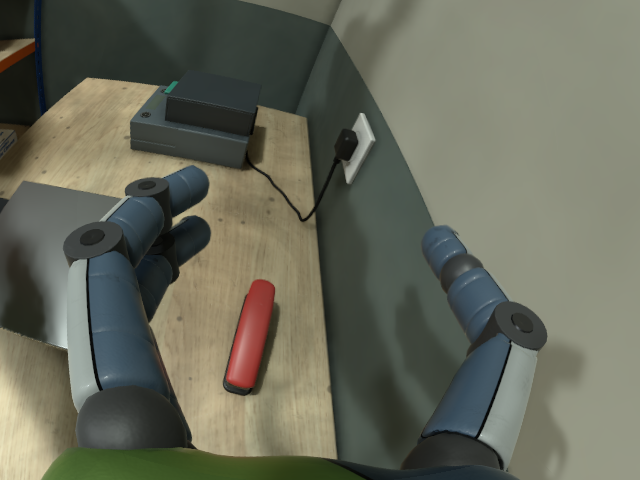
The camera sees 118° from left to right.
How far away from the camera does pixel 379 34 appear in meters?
0.45

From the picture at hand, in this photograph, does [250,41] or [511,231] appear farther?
[250,41]

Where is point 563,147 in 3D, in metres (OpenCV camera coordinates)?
(0.150, -0.057, 0.144)

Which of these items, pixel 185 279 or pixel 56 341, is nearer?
pixel 56 341

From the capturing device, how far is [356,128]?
454 mm

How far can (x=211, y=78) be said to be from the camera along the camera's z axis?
1.856 ft

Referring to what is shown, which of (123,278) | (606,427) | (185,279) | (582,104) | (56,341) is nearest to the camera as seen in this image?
(123,278)

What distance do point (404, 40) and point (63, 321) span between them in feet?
1.85

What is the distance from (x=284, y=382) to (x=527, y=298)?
311 millimetres

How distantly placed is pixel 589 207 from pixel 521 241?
0.05 metres

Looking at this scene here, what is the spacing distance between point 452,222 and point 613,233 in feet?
0.45

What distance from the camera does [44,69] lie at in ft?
2.47

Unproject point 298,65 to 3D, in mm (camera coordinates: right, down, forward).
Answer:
(-75, -605, 957)

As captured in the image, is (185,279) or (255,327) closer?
(255,327)

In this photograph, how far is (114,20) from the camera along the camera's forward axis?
0.71m

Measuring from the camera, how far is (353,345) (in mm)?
360

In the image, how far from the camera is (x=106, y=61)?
81.7cm

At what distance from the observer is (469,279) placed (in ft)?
0.31

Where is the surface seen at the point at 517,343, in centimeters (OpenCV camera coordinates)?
(5.4, 2.8, 6.9)

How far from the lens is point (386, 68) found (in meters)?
0.41

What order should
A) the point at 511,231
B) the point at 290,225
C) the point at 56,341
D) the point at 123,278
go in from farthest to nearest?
the point at 290,225 > the point at 56,341 > the point at 511,231 > the point at 123,278

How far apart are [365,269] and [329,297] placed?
0.11m

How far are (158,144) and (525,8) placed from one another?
605mm
